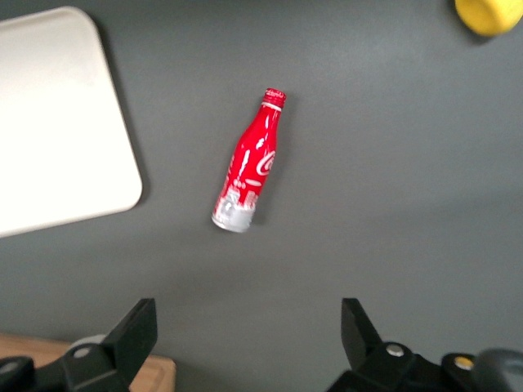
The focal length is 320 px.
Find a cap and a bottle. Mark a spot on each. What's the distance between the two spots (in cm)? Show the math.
Cap: at (274, 97), depth ~ 38.8 cm
Bottle: at (251, 162), depth ~ 39.0 cm
Gap in the image plane ~ 8.6 cm
Depth gap = 39.0 - 38.8 = 0.2 cm
Distance = sqrt(gap in the image plane**2 + depth gap**2) = sqrt(8.6**2 + 0.2**2) = 8.6 cm
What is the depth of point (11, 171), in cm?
44.8
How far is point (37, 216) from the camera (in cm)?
46.1
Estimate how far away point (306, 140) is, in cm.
43.4
